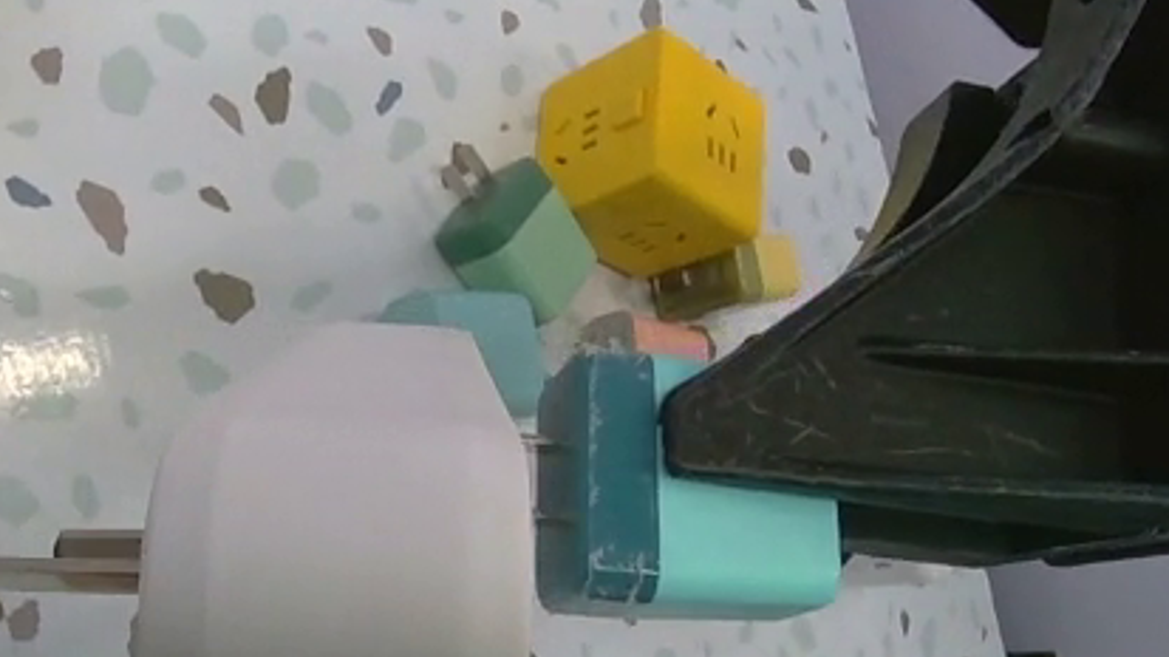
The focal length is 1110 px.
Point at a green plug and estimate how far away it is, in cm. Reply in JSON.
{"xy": [513, 239], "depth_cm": 36.0}
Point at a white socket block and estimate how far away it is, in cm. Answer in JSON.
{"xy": [335, 607], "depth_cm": 8.5}
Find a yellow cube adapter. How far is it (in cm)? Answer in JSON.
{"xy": [646, 148], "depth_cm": 36.6}
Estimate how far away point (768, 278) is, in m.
0.423
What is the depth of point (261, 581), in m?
0.085
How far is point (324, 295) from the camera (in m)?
0.342
